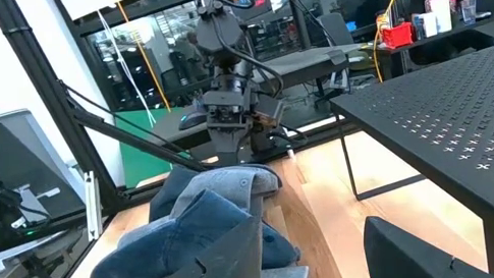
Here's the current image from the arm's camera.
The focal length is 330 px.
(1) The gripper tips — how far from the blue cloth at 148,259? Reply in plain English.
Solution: The gap from the gripper tips to the blue cloth at 148,259 is around 0.271m.
